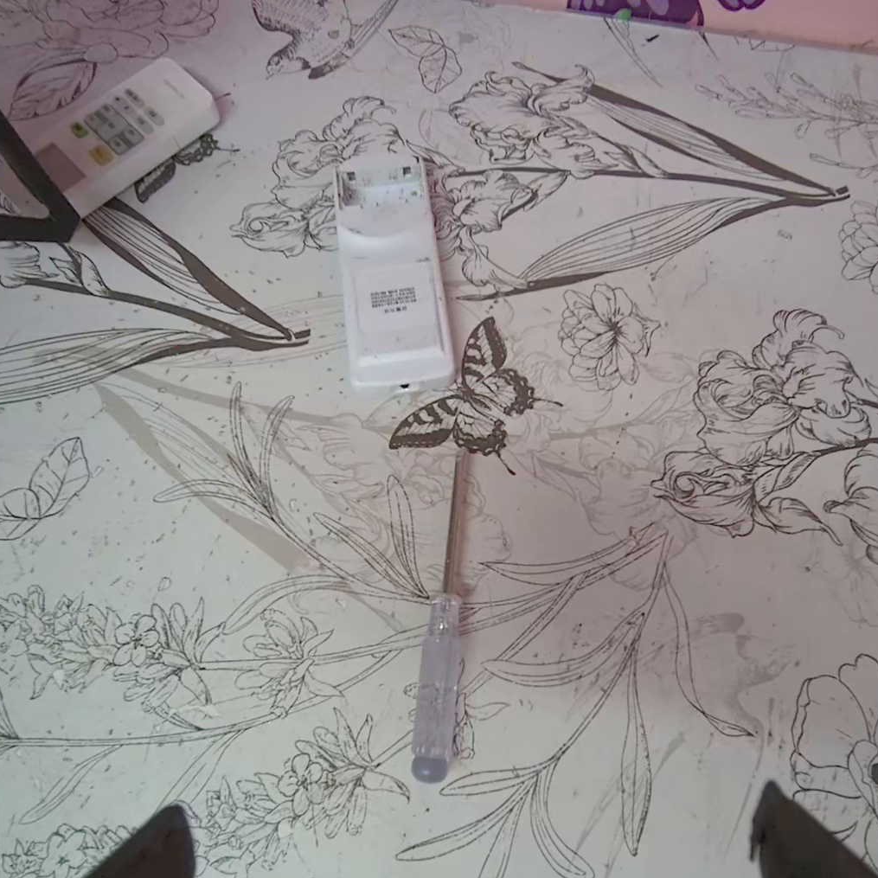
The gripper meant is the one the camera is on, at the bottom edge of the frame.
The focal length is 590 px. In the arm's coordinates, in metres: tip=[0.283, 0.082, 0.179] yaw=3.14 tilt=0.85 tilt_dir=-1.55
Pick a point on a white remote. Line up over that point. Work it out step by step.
White remote: at (128, 127)
Spot straight below the gripper: (478, 787)
Gap right in the image ≈ -0.209 m
Gap up in the image ≈ 0.345 m
Image right, in the arm's axes = (cos(yaw), sin(yaw)) = (cos(3.14), sin(3.14)) = (-1.000, 0.002)
Image up, in the arm's axes = (-sin(yaw), cos(yaw)) = (-0.002, -1.000)
Move = gap right × image right + gap up × image up = -0.209 × (-1.000, 0.002) + 0.345 × (-0.002, -1.000) = (0.208, -0.345) m
Goal = tip + move = (0.283, 0.082) + (0.208, -0.345) = (0.491, -0.263) m
Distance to move = √(0.208² + (-0.345)²) = 0.403 m
Lined up already (within 0.02 m)? 0.403 ≥ 0.02, so no
